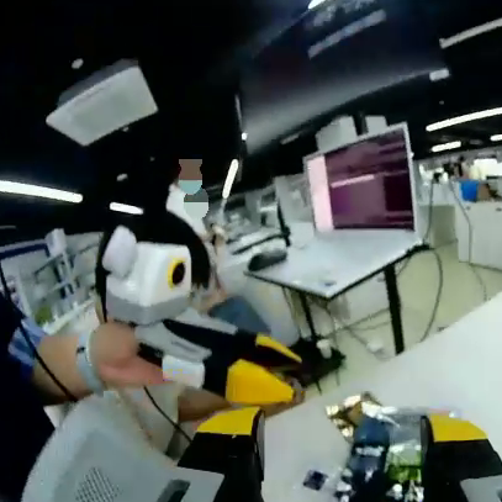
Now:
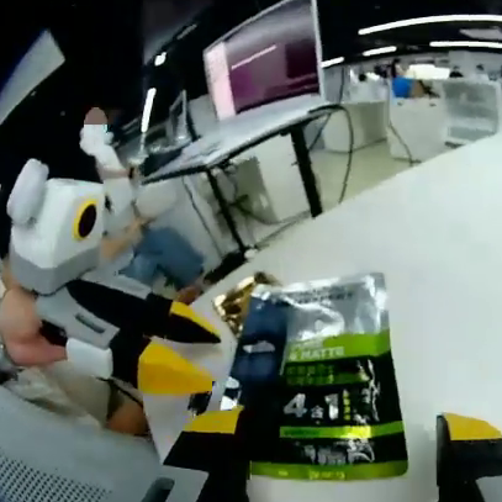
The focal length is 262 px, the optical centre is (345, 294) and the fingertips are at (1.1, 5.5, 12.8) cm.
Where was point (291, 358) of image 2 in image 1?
[393, 461]
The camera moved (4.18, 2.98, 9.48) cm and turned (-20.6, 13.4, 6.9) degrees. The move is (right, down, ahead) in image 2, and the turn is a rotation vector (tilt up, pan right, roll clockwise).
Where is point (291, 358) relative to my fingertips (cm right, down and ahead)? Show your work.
Same point in image 1: (393, 461)
Lens distortion: too large to triangulate
Estimated depth: about 17.8 cm
Right of the camera: about -3.8 cm
Down from the camera: about 4.5 cm
Offset = (right, down, depth) - fingertips = (-3.8, 4.5, 17.8) - (1.1, 5.5, 12.8) = (-4.9, -1.0, 5.0) cm
Is that point where the fingertips would close? no
